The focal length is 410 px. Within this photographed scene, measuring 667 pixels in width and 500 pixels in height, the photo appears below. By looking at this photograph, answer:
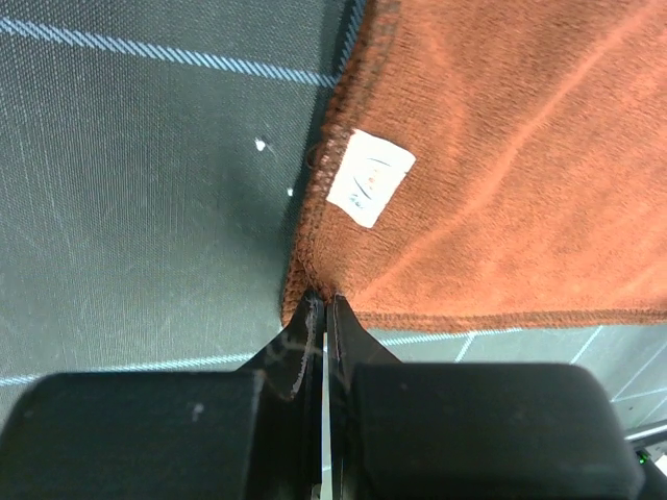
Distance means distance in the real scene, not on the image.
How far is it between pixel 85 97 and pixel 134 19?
0.070 feet

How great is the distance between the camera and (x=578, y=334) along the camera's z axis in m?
0.254

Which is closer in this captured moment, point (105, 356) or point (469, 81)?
point (469, 81)

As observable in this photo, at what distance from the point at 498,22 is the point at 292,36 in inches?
2.22

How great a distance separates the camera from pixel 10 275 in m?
0.113

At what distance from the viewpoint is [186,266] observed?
130mm

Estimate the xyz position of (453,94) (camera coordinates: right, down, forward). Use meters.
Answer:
(0.034, -0.046, 0.118)

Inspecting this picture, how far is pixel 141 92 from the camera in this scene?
0.319 feet

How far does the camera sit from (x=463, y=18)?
0.107 metres

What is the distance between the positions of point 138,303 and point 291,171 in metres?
0.066

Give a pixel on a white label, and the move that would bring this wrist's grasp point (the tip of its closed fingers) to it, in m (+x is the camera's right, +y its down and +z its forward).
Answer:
(370, 177), offset (0.014, -0.041, -0.023)

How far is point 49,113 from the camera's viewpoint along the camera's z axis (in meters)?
0.094

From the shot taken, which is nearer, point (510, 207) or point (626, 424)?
point (510, 207)

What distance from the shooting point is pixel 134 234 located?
0.387 feet

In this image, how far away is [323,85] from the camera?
4.37 inches

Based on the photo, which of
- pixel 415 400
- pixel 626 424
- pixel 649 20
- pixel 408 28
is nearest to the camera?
pixel 415 400

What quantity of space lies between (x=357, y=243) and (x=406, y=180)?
27 mm

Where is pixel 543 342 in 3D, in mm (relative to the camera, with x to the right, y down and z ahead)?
(124, 53, 242)
